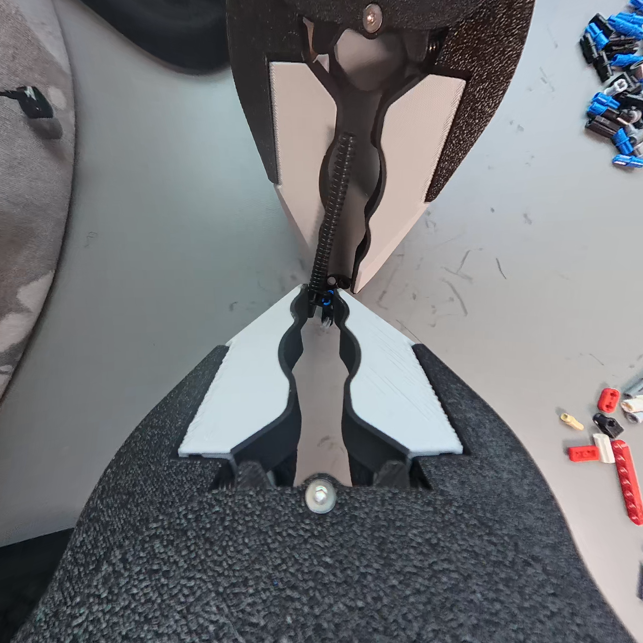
am i right that the blue pin @ [325, 302] is further from camera than pixel [529, 299]
(yes/no)
=> No.
Report the depth value at pixel [595, 185]. A rough figure will do.
=> 7 inches.
Between pixel [341, 11] and pixel [88, 145], which is further from where the shot was taken?
=> Pixel [88, 145].
How far back from the lens is pixel [556, 133]? A rough figure will do.
=> 7 inches.
